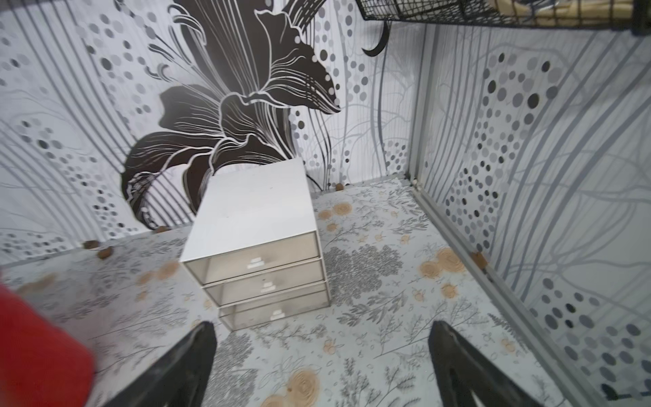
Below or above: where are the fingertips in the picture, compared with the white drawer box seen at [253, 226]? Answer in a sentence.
The fingertips appear below the white drawer box seen at [253, 226] in the picture.
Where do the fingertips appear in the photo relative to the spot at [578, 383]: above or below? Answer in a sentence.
The fingertips appear above the spot at [578, 383] in the photo.
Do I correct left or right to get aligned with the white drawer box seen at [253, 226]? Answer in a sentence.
The side of the gripper that the white drawer box seen at [253, 226] is on is the left.
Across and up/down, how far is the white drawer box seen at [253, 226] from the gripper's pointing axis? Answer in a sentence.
The in-plane displacement from the gripper axis to the white drawer box seen at [253, 226] amounts to 86 millimetres left and 59 millimetres down.
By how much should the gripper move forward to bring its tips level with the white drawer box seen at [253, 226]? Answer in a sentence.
In the pointing direction, the distance still to close between the jaws and the white drawer box seen at [253, 226] is 173 millimetres.
